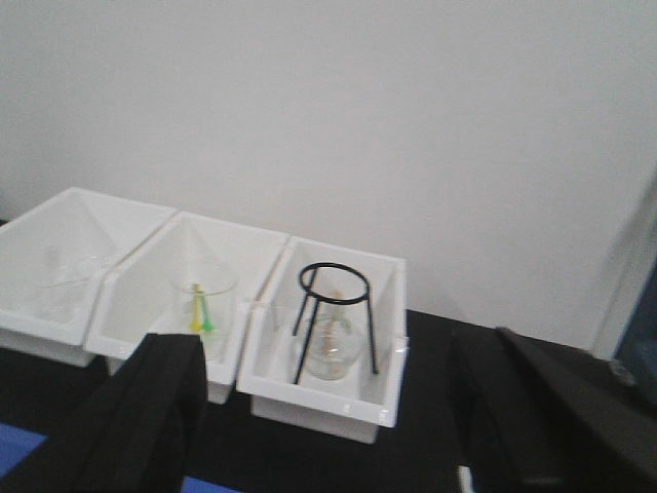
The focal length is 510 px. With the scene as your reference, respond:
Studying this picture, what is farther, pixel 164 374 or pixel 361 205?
pixel 361 205

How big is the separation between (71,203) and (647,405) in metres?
0.79

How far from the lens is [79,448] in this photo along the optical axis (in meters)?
0.07

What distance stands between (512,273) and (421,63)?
0.32 meters

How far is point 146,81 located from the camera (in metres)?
0.69

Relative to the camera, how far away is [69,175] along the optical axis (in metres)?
0.77

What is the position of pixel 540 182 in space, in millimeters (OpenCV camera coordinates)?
(274, -65, 659)

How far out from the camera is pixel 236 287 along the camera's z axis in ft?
1.88

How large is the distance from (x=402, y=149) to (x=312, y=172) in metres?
0.13

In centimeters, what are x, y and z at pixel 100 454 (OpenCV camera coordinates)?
(-3.3, 3.2, 7.3)

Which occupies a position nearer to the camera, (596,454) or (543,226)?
(596,454)

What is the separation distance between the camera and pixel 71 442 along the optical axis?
3.00 inches

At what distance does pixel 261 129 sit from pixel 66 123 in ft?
0.95

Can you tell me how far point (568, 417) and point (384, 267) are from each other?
59.1 cm

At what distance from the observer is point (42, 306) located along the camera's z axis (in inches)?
24.32

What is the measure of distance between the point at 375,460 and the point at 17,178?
0.67 metres

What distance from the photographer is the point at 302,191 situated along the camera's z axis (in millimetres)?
717

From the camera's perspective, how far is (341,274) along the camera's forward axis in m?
0.60

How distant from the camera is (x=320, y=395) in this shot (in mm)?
491

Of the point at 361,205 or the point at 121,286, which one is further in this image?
the point at 361,205

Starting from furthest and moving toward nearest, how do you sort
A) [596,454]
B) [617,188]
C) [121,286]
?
[617,188]
[121,286]
[596,454]

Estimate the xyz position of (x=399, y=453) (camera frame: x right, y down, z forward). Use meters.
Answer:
(0.074, 0.227, 0.525)

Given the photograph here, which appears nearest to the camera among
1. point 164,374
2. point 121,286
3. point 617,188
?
point 164,374
